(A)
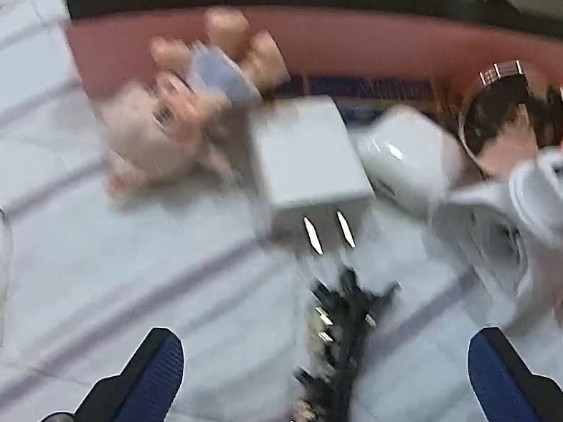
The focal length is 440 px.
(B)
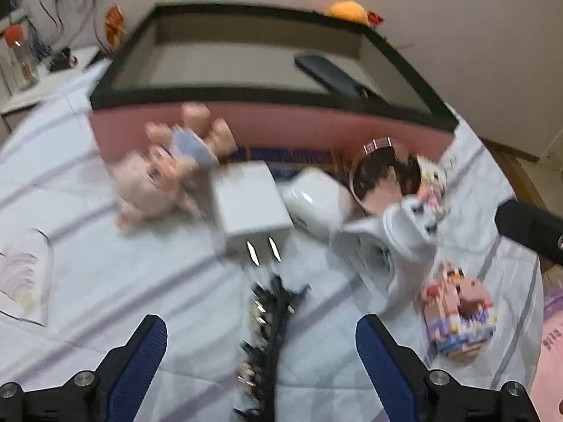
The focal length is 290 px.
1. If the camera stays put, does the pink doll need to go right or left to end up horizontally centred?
right
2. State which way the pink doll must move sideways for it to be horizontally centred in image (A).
right
